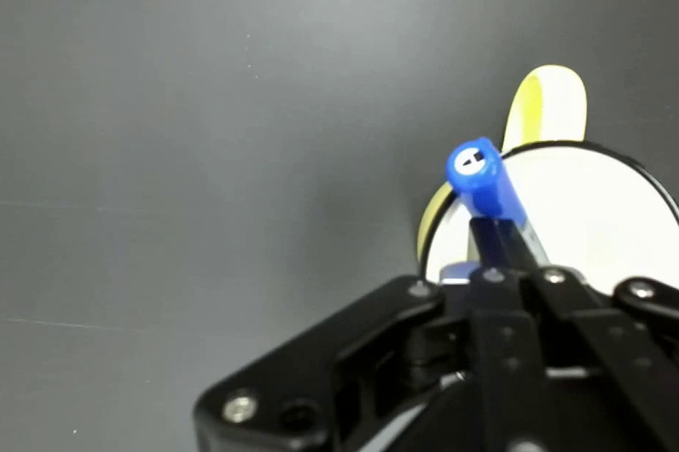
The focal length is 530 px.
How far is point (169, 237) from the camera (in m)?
0.266
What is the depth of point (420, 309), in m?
0.113
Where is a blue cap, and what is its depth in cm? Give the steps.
Pixel: (476, 173)
Edge pixels: (460, 199), (508, 178)
Apparent span = √((508 - 460)² + (199 - 178)²) = 52 px
Actual span ≈ 1.6 cm
Depth = focal length · actual span / apparent span = 530 · 1.6 / 52 = 16.3 cm
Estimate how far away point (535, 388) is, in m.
0.082
